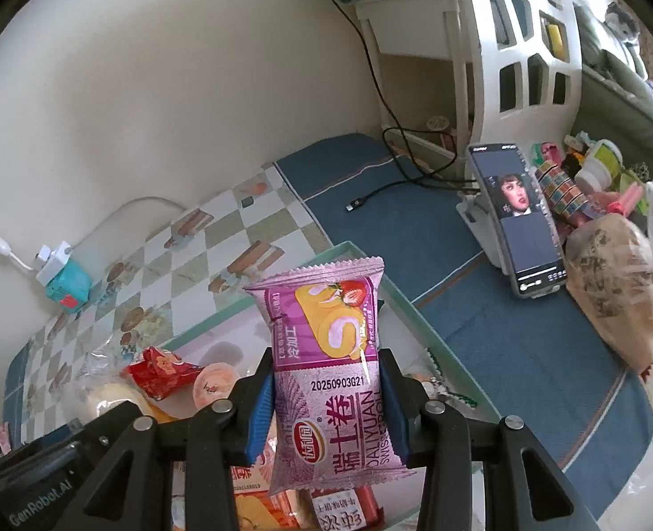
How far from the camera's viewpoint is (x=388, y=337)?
0.227 m

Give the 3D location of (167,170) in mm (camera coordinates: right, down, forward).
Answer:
(-290, -179, 420)

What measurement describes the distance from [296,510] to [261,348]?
0.154 m

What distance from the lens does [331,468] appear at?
8.0 centimetres

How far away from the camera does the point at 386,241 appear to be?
30.5cm

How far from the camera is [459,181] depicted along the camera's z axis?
0.322m

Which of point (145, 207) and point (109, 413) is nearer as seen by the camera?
point (109, 413)

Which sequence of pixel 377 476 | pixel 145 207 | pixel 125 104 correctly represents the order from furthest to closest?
pixel 145 207 → pixel 125 104 → pixel 377 476

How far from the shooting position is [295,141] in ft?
1.645

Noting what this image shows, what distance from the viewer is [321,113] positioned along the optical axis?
48.3 centimetres

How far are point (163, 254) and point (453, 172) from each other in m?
0.480

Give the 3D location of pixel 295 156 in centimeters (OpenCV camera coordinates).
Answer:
(-6.0, -21.1, 49.5)

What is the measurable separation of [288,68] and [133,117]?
0.285 meters

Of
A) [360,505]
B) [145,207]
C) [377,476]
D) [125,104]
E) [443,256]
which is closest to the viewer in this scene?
[377,476]

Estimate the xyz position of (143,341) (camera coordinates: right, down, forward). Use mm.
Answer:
(-245, 97, 295)

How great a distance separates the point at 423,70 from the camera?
45.3 cm

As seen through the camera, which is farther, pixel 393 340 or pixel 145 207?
pixel 145 207

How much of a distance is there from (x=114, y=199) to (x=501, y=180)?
600mm

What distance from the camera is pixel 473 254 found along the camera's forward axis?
10.41 inches

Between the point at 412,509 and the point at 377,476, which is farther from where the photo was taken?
the point at 412,509

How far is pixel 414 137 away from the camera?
1.442ft

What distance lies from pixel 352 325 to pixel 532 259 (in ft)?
0.725

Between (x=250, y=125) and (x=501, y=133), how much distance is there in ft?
1.352
